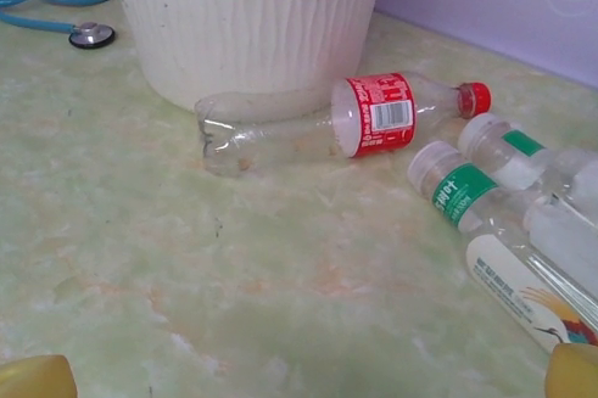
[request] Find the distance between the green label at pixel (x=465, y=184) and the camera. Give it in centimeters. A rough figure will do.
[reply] That's 32cm.
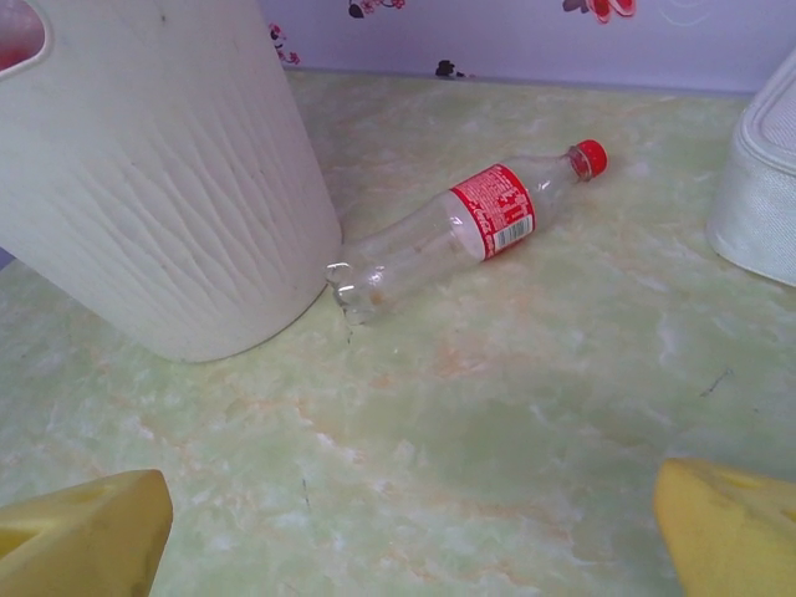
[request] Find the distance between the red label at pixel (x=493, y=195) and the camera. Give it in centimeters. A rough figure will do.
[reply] That's 36cm.
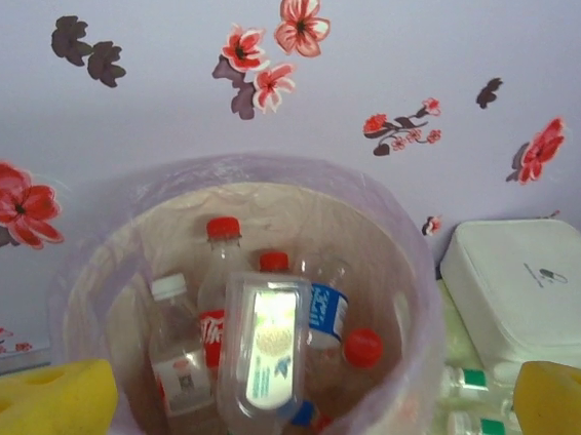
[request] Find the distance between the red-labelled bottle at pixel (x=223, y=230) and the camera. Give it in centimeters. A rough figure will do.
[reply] That's 37cm.
